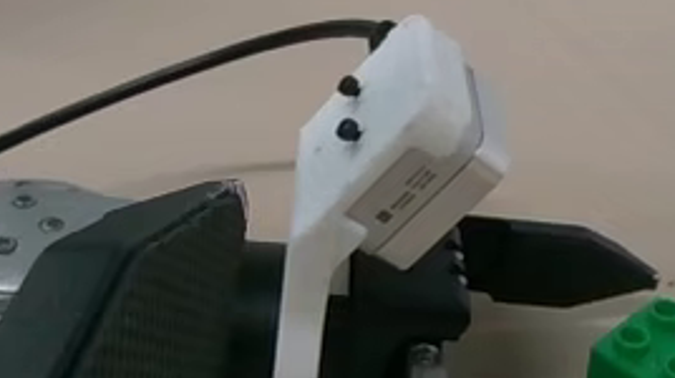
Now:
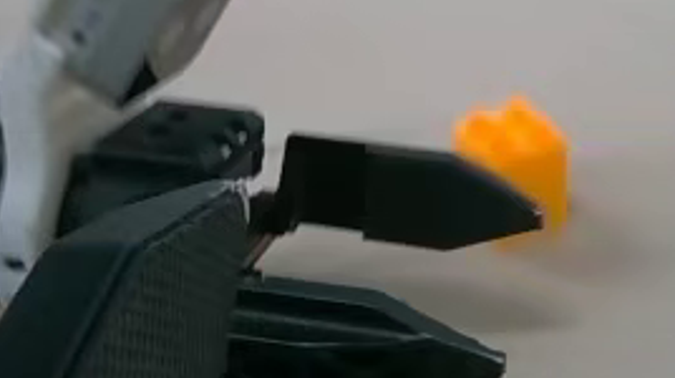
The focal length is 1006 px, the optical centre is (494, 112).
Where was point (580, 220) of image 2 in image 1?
hidden
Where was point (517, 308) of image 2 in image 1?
hidden
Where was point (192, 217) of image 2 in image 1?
on the gripper
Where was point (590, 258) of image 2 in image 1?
hidden
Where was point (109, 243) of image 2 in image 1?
on the gripper
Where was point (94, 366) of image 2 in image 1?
on the gripper
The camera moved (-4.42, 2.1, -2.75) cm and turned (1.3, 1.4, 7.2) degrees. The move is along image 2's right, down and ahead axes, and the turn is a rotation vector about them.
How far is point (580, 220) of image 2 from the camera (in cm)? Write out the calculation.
Same point in image 1: hidden, so can't triangulate
Depth by eye ≈ 36.1 cm
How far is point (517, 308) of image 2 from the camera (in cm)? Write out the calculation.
Same point in image 1: hidden, so can't triangulate
Depth by eye ≈ 32.2 cm
